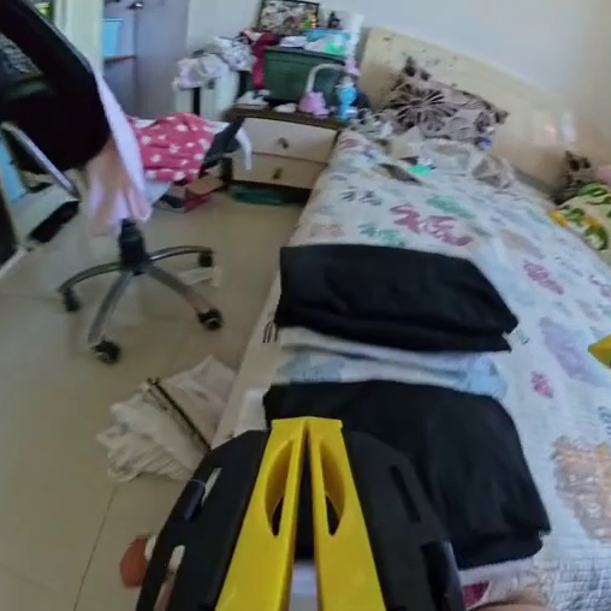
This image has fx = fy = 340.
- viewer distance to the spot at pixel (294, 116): 79.8 in
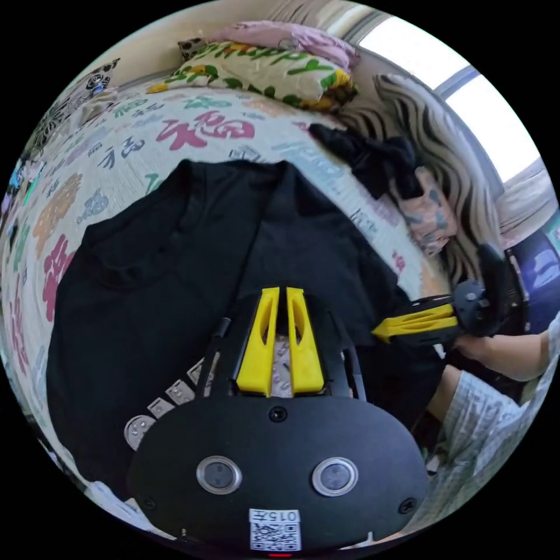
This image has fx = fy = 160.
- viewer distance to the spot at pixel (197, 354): 6.9 in
